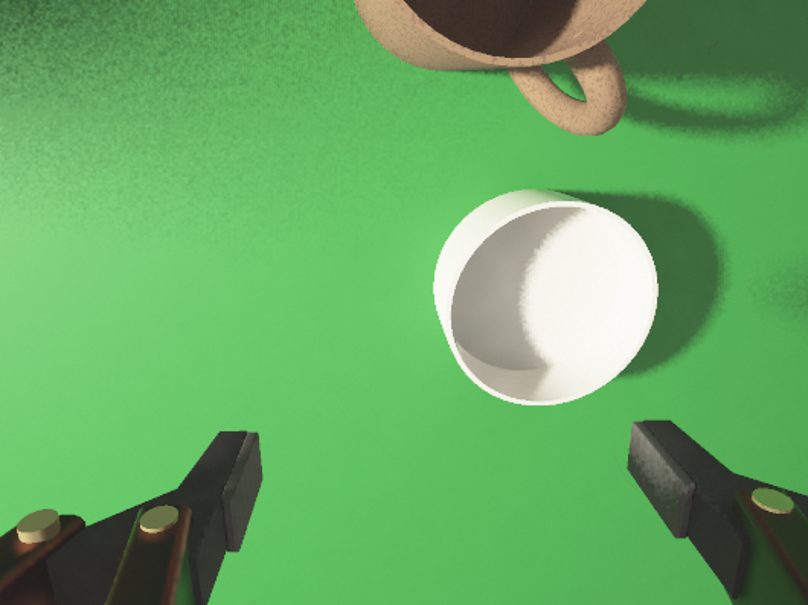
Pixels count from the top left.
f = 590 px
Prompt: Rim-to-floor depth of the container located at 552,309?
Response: 1 inch

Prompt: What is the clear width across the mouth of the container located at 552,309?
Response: 3 inches

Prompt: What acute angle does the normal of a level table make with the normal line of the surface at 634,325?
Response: 89 deg

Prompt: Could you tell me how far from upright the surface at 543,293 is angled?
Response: 90 deg

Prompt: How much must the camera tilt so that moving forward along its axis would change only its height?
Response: 21 deg

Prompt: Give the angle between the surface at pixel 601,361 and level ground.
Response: 89 deg

